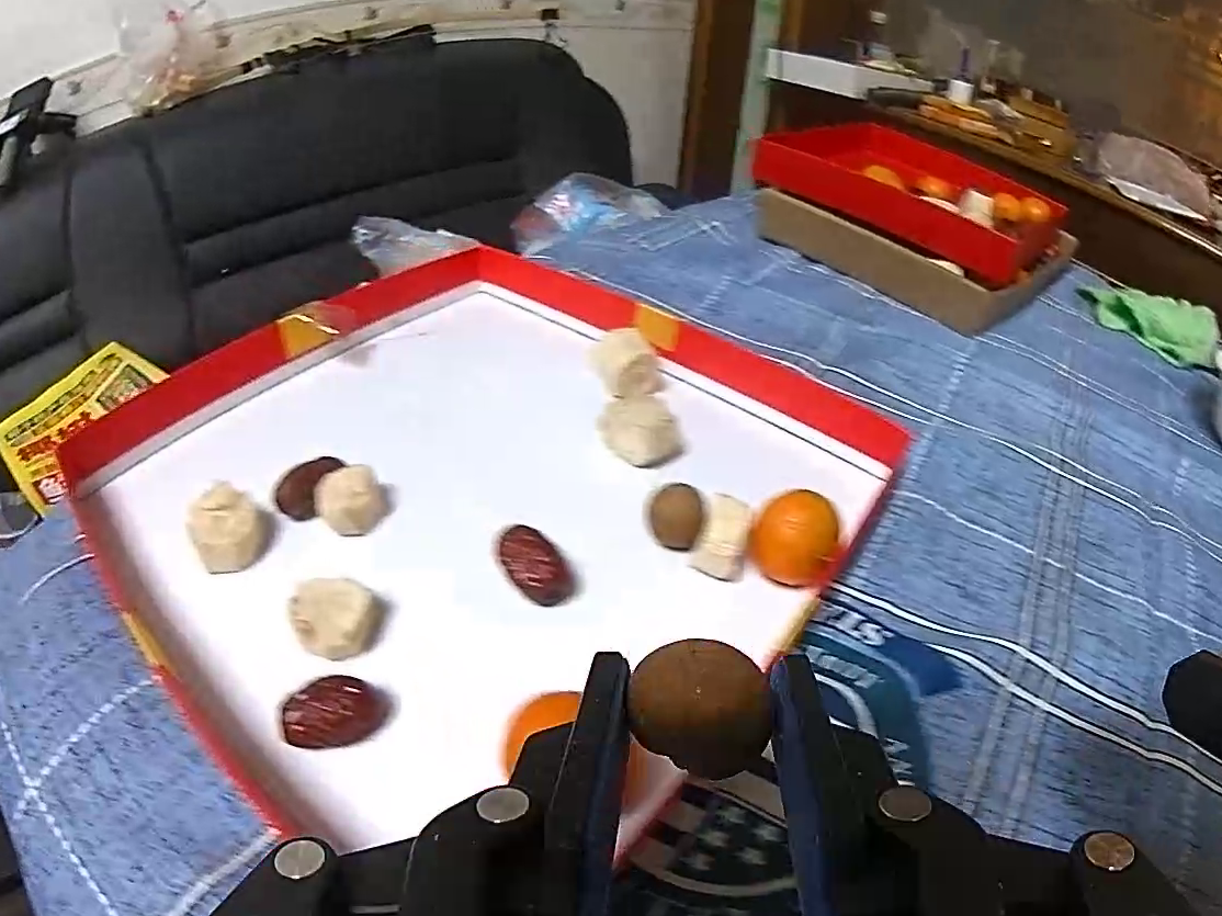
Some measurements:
Q: If the photo is flipped horizontally, on which side of the dark brown date-like fruit at [326, 713] would the orange at [794, 540] appear: left or right?
A: left
Q: To tow the red tray at [819, 164] closer to the centre of the photo, which side of it should the rope be tied to, right or left?
A: left
Q: Panning which way, right or left, would be a mistake if you want the brown cardboard box at [911, 278] centred in the shot?
A: left
Q: Printing this photo line by line beginning at the top, would the dark brown round fruit at [697, 698] start printing earlier than the orange at [794, 540]?
A: no
